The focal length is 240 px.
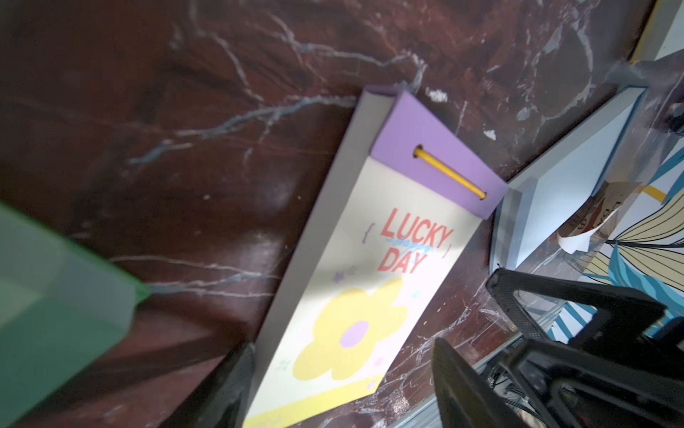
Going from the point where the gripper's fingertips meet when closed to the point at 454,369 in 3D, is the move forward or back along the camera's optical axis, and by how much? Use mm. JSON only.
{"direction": "back", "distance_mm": 19}

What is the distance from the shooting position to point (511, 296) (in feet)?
0.49

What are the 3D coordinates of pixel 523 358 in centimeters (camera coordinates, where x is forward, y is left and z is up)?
(9.3, -7.1, -5.3)

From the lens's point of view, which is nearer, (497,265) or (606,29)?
(606,29)

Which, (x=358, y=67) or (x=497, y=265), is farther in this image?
(x=497, y=265)

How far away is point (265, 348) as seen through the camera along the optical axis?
0.305ft

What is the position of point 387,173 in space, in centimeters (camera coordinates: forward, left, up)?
(7.6, -1.5, 1.2)

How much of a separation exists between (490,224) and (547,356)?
0.10 m

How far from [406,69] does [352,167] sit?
0.130 ft

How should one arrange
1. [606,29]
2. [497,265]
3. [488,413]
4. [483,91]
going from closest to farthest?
[488,413]
[483,91]
[606,29]
[497,265]

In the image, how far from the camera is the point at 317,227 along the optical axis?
82 mm

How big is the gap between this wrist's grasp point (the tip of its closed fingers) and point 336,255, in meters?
0.04

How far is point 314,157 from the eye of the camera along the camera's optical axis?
0.08 metres

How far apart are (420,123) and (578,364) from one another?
9.7cm

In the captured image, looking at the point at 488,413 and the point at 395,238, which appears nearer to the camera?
the point at 488,413

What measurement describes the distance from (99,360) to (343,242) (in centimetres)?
8.0

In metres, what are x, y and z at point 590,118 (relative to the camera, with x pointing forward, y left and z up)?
(0.173, -0.181, 0.064)

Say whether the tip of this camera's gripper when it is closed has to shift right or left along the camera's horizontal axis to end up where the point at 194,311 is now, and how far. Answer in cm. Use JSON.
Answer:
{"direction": "left", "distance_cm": 5.0}

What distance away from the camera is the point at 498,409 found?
6.2 cm

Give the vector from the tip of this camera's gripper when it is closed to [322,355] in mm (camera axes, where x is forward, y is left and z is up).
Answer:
(10, 8, -8)

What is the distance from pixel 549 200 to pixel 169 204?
0.758 ft

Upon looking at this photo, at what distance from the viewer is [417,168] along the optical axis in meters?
0.08

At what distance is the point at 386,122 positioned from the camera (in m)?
0.07

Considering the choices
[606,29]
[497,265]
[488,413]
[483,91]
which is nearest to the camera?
[488,413]

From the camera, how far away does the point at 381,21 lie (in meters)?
0.07

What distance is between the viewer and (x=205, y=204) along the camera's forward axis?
0.223 ft

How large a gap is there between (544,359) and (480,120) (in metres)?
0.10
